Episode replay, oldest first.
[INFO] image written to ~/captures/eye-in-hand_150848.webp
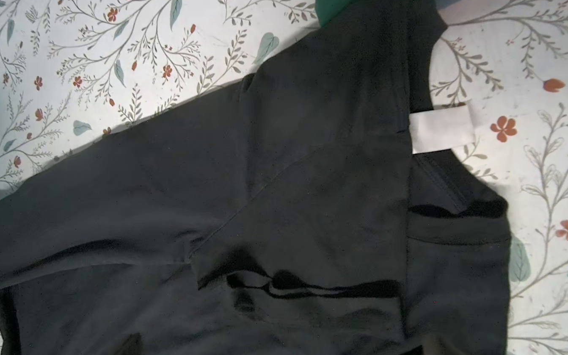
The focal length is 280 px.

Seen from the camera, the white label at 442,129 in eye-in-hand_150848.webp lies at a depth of 0.225 m.
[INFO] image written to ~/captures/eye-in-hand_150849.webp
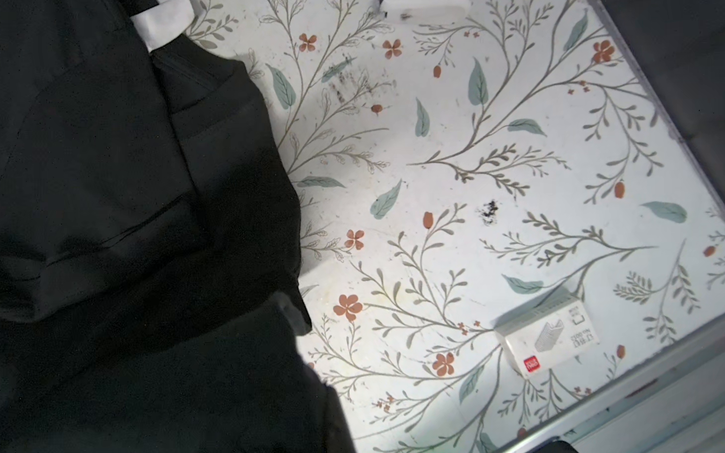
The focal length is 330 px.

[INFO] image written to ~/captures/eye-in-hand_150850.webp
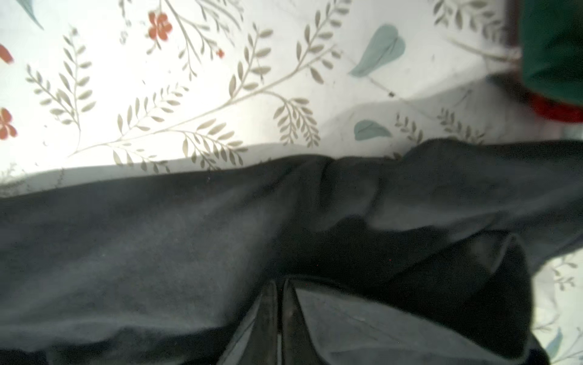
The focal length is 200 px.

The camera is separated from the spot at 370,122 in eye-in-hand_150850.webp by 0.121 m.
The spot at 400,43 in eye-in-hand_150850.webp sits 0.110 m from the camera.
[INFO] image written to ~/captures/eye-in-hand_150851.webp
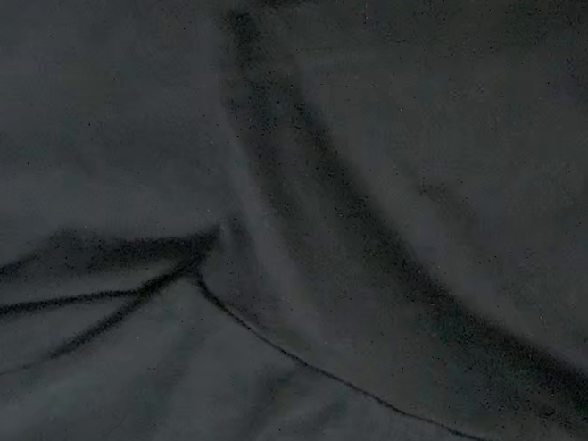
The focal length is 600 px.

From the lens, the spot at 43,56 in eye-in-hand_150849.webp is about 0.207 m away.
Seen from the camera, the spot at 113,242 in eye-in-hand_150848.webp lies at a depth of 0.324 m.
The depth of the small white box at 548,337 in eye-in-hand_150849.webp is 0.243 m.
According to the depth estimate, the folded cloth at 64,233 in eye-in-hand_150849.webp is 0.213 m from the camera.
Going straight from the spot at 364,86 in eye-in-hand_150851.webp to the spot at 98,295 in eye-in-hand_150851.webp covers 0.127 m.
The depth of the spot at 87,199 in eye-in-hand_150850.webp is 0.114 m.
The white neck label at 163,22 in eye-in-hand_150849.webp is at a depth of 0.223 m.
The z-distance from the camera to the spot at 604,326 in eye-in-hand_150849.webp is 0.261 m.
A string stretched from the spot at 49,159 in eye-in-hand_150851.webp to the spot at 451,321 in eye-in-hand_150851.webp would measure 0.164 m.
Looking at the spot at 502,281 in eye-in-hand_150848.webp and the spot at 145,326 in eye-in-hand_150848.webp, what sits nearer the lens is the spot at 502,281 in eye-in-hand_150848.webp.
